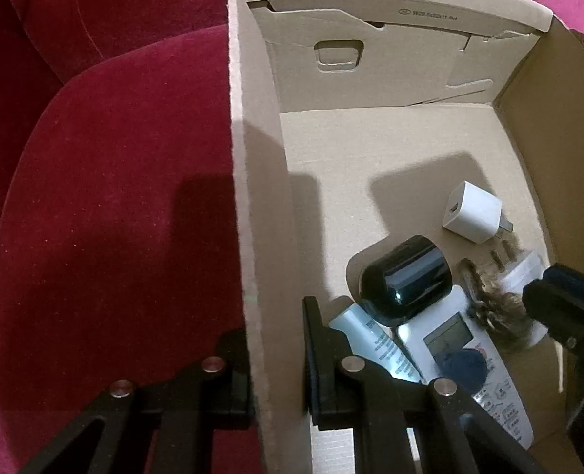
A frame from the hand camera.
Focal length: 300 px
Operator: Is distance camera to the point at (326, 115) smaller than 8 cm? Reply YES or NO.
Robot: NO
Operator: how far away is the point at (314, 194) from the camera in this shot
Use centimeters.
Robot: Around 18.4 cm.
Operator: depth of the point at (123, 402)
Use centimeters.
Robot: It's 5.9 cm away.
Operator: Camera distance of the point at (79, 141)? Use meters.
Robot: About 0.215 m.
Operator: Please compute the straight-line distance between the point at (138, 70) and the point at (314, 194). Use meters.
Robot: Roughly 0.231 m.
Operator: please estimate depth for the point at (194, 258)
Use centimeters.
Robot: Around 17.4 cm.
